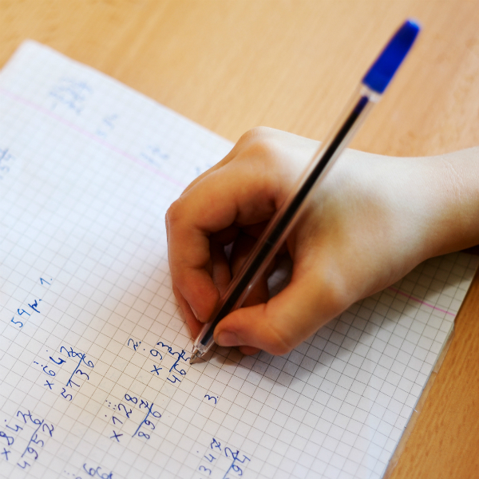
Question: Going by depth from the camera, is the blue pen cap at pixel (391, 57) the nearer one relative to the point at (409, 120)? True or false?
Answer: True

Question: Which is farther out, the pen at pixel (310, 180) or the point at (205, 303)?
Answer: The point at (205, 303)

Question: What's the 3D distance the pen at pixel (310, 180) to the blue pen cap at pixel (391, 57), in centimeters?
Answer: 4.6 centimeters

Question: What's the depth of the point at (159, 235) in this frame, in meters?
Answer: 0.283 meters

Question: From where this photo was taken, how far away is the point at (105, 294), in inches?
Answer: 10.6 inches

